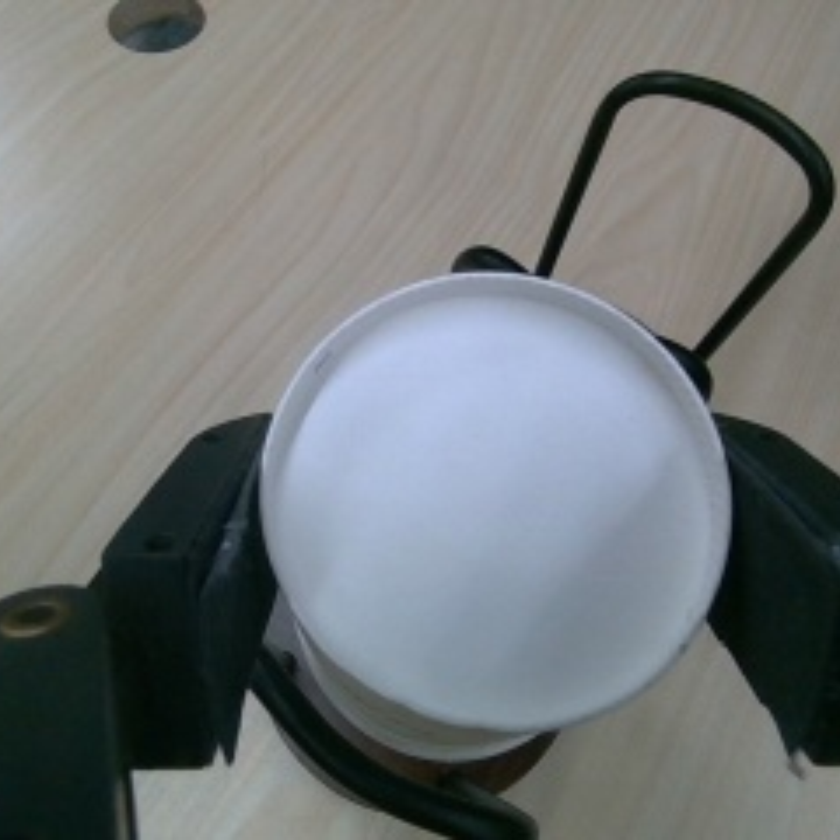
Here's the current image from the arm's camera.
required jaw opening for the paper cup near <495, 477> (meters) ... 0.050
